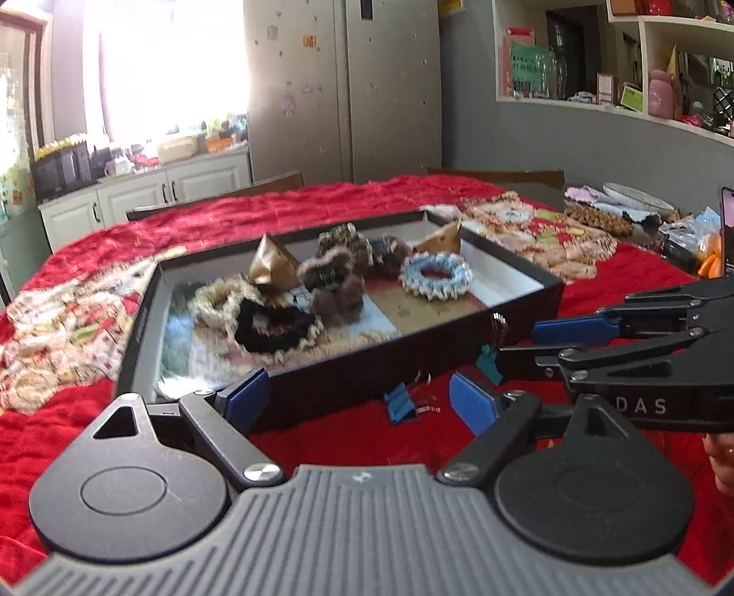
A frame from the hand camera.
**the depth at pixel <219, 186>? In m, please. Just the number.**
1.637

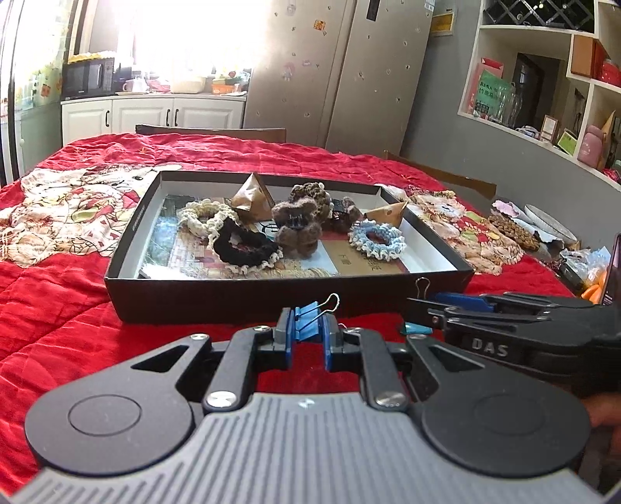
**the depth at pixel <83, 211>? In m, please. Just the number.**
0.283

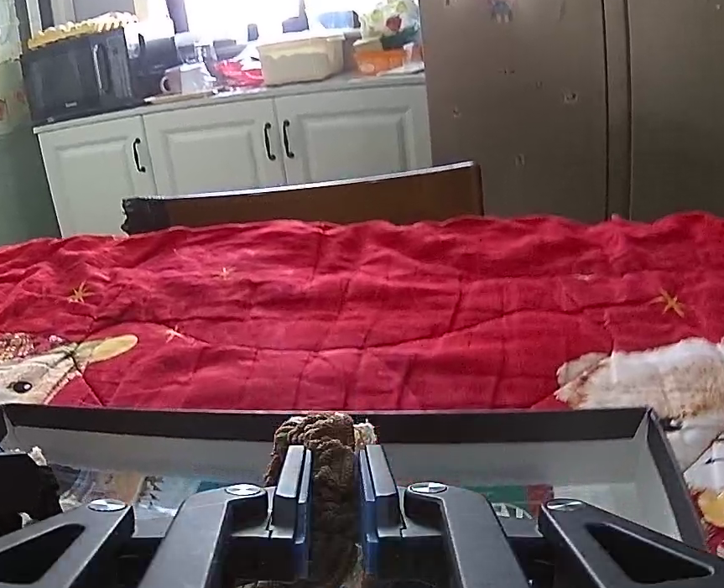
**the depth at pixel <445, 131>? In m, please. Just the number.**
1.332

